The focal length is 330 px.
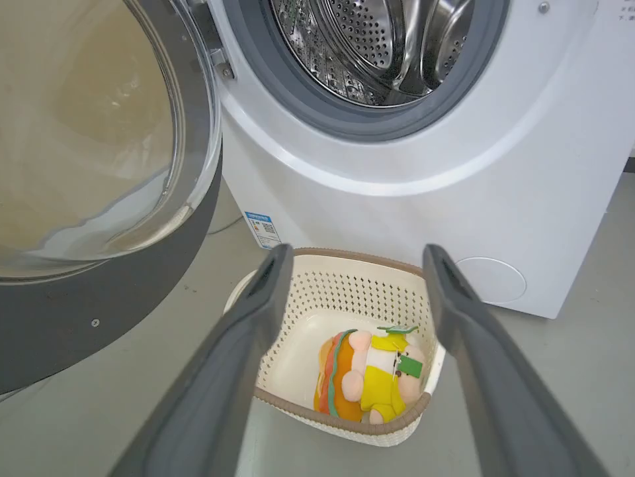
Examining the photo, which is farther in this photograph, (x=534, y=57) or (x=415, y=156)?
(x=415, y=156)

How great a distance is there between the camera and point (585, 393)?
1.374 ft

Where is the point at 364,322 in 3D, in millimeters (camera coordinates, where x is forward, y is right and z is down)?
(586, 84, 152)

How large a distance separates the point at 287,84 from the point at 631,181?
2.706 ft

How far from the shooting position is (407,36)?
26.15 inches

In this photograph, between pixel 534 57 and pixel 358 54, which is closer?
pixel 534 57

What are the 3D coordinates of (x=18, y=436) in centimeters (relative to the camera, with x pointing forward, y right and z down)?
(60.6, -53.7, 35.5)

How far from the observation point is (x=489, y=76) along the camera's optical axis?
317mm

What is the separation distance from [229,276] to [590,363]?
28.01 inches

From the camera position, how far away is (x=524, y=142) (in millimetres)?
325

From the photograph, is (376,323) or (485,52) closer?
(485,52)

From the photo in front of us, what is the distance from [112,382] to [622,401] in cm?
84.4

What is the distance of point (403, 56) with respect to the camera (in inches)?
27.37

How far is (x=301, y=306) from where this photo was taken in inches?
24.04

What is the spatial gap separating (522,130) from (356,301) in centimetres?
37.2

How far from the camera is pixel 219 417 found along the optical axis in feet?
0.197

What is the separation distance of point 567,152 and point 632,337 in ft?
1.211

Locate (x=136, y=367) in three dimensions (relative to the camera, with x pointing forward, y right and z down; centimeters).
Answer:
(65.6, -34.7, 24.8)

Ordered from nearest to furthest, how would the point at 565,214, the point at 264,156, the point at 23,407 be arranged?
the point at 565,214 → the point at 264,156 → the point at 23,407

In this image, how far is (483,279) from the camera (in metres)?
0.488

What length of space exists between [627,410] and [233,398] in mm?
582

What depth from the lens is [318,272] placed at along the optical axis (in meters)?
0.567

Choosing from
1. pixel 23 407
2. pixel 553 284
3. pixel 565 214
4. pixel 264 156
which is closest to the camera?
pixel 565 214
